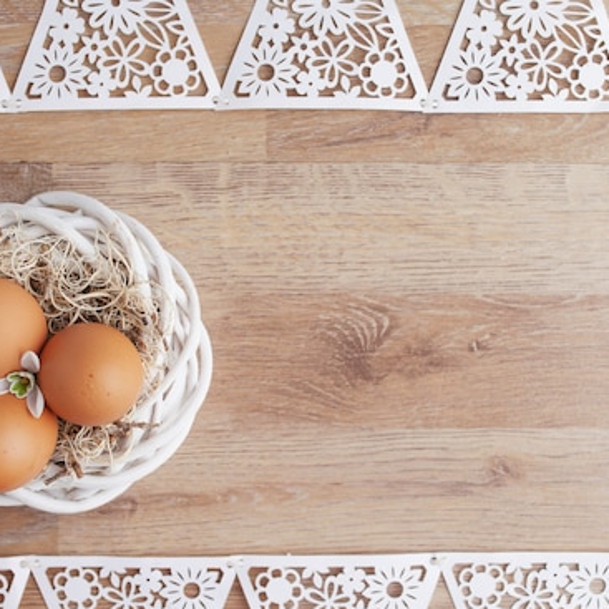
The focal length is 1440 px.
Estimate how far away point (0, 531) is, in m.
0.753
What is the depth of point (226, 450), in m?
0.752
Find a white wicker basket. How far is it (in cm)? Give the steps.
Location: (153, 412)
Edges: (4, 206), (140, 478)
Apparent span = √((140 − 4)² + (478 − 206)²) = 304 px
Physical span ≈ 14.8 cm
Depth = focal length × physical span / apparent span = 1440 × 14.8 / 304 = 70.1 cm
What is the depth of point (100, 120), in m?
0.745
